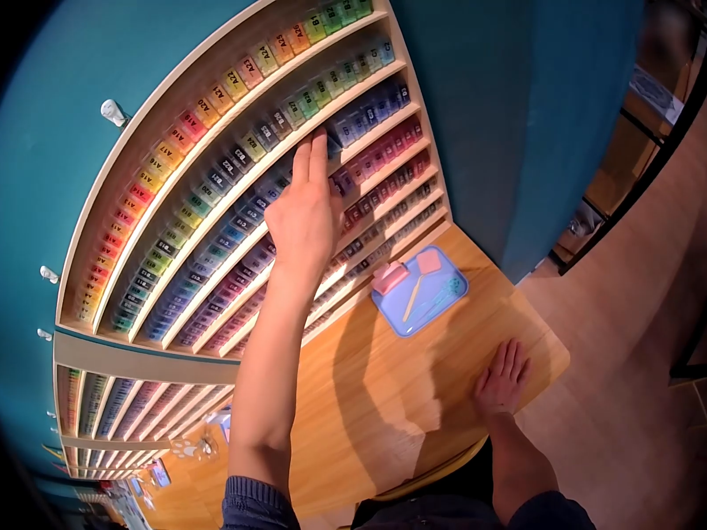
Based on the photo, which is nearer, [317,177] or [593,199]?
[317,177]

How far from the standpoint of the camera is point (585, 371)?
902 millimetres

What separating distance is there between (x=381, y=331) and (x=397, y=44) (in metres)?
0.562

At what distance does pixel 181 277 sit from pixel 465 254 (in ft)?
1.856

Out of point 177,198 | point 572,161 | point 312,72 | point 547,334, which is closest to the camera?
point 312,72

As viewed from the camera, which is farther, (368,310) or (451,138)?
(368,310)

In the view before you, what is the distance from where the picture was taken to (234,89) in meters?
0.203

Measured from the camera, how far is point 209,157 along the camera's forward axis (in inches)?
10.38

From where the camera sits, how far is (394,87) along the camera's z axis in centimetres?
29.1

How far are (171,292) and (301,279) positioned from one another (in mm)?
225

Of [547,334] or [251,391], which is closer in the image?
[251,391]

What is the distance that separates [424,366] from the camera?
54.9 centimetres

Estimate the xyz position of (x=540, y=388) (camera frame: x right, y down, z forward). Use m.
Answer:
(0.378, 0.261, 0.420)

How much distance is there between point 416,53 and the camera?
241mm

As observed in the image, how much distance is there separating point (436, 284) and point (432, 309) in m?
0.058

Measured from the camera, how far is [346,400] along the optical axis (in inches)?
23.49

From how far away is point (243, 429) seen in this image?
0.240m

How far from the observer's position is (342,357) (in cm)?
63.9

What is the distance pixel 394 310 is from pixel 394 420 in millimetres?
257

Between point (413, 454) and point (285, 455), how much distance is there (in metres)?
0.366

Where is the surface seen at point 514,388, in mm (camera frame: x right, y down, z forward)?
(315, 252, 433)

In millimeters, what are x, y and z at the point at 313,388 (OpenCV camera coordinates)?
(-109, 315, 642)

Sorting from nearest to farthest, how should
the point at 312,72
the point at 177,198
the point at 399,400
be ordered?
the point at 312,72, the point at 177,198, the point at 399,400
